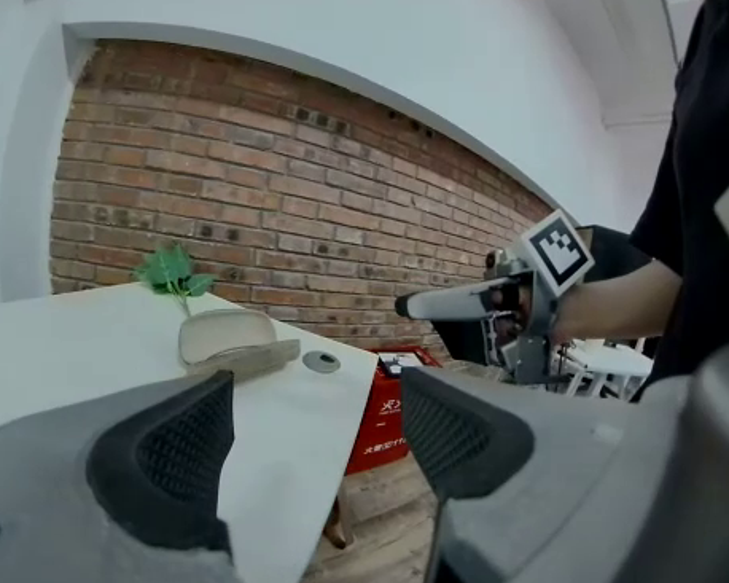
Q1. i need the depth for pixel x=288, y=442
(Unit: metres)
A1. 0.240m

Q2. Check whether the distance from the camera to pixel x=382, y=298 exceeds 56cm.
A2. Yes

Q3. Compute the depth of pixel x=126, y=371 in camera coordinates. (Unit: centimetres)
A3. 22.1cm

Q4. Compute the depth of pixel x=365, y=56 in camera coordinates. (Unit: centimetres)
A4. 49.5cm

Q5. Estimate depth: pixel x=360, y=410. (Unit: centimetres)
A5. 32.2cm

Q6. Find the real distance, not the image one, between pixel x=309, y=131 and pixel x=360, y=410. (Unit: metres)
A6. 0.741m

